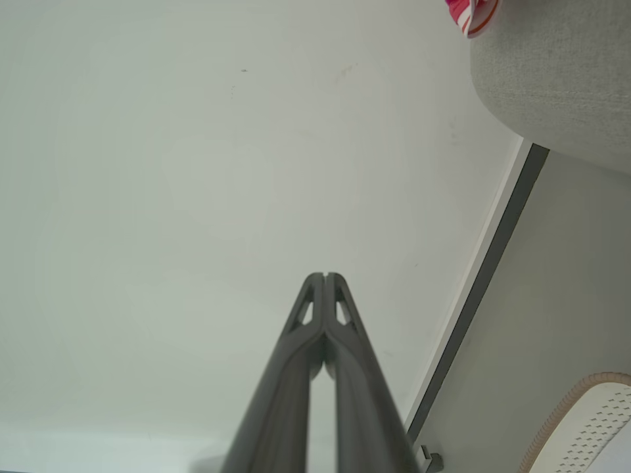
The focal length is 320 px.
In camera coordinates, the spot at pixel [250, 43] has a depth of 21 inches.
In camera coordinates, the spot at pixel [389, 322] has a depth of 31 inches.
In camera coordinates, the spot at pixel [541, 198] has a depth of 25 inches.
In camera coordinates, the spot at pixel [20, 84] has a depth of 21 inches.
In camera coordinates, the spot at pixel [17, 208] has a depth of 25 inches.
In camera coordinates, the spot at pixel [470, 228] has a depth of 27 inches.
